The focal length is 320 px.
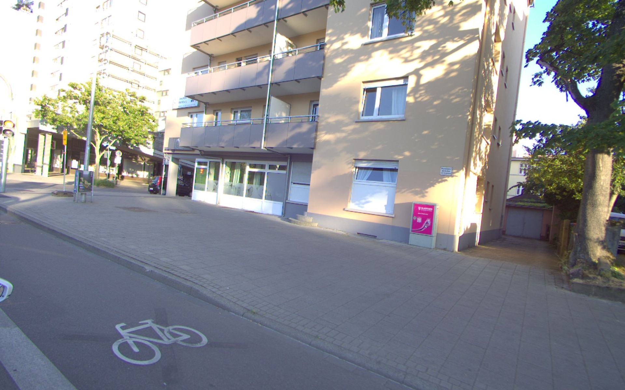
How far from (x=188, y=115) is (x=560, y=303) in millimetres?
20786

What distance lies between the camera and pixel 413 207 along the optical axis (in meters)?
10.1

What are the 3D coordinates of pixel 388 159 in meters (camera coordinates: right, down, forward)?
(2.55, -1.47, 11.04)

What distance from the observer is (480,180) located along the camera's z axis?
1337 centimetres

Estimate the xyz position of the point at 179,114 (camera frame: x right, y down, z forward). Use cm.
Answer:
(-886, -569, 2118)

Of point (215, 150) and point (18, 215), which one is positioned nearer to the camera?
point (18, 215)

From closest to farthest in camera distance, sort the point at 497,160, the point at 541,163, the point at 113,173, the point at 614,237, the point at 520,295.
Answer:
1. the point at 520,295
2. the point at 614,237
3. the point at 541,163
4. the point at 497,160
5. the point at 113,173

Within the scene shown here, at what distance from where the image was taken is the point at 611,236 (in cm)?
841

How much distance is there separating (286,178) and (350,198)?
441cm

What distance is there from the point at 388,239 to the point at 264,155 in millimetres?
8383

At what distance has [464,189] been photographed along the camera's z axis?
10.2 meters

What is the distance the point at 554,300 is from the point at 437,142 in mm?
5629

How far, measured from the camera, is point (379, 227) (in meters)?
11.2

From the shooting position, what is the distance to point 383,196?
11.2 m

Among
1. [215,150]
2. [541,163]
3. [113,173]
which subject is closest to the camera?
[541,163]

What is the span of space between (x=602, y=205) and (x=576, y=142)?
1.92 metres

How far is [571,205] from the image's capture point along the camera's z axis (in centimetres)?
1727

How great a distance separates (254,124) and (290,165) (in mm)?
3491

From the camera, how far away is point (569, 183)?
9855 mm

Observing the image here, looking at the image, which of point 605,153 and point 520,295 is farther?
point 605,153

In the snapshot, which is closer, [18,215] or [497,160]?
[18,215]

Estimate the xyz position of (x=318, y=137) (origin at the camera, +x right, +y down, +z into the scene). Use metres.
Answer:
(0.20, -2.52, 12.79)

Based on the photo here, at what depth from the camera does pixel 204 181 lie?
19777mm
